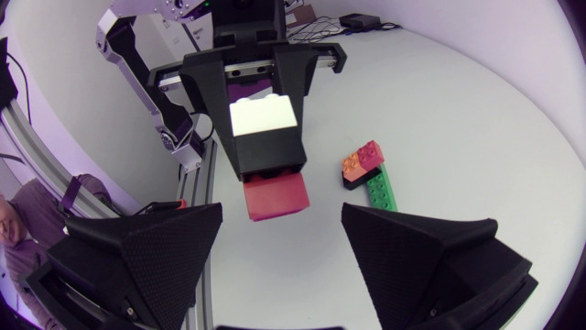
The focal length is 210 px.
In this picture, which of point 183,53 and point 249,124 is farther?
point 183,53

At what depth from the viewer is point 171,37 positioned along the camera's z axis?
210.8 centimetres

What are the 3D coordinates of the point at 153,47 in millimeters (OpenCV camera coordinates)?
(-1551, -1259, 1852)

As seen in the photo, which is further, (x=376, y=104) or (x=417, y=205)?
(x=376, y=104)

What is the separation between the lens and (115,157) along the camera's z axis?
1.08 meters

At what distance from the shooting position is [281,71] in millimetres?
127

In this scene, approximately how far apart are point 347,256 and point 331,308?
0.08m

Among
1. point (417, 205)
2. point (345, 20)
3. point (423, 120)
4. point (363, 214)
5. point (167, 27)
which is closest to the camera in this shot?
point (363, 214)

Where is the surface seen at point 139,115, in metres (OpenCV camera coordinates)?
(-1.234, -0.334, 1.433)

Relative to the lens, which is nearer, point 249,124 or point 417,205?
point 249,124

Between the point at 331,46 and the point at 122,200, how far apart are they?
4.888 ft

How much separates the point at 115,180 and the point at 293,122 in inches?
57.97

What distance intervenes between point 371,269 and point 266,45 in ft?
0.50

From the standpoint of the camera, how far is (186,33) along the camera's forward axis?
213.2cm

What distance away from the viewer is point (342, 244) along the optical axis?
269 mm

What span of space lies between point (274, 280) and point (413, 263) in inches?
10.61

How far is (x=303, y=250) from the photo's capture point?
28.5 centimetres

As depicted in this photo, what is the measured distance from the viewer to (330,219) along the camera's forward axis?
1.002 feet

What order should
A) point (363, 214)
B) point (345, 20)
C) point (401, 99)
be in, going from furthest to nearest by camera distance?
point (345, 20) → point (401, 99) → point (363, 214)

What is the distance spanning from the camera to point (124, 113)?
1253mm

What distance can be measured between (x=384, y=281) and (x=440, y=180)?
0.951 feet

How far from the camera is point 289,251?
29.1 centimetres

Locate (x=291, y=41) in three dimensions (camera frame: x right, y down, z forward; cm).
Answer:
(3.5, -63.4, 105.4)
